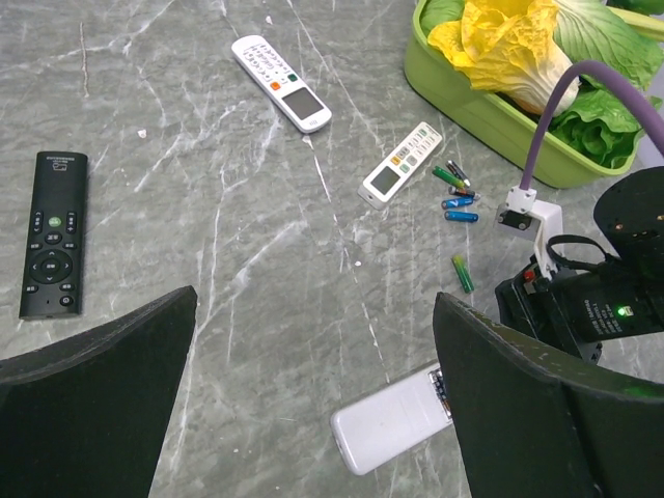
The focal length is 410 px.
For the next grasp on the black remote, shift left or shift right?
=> left
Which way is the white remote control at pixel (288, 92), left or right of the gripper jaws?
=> left
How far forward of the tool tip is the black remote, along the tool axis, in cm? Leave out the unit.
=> 12.3
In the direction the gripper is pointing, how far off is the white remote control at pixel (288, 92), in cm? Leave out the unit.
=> 35.8
